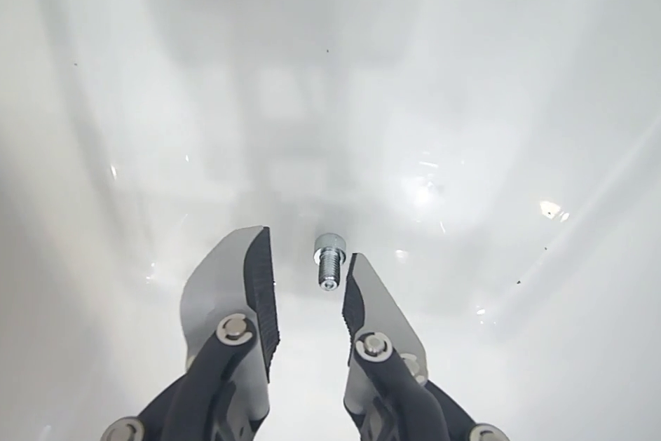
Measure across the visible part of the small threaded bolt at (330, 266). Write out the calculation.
True size ≈ 2.2 cm
Opposite edges: (330, 233), (330, 290)
Size in the image = 290 − 233 = 57 px
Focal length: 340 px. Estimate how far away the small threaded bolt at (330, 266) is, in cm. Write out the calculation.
Depth = focal length × true size ÷ size in the image = 340 × 2.2 ÷ 57 = 13.1 cm
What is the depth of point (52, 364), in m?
0.116
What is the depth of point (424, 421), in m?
0.070
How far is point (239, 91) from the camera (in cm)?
9.5
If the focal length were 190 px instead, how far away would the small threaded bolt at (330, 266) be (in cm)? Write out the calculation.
Depth = focal length × true size ÷ size in the image = 190 × 2.2 ÷ 57 = 7.3 cm
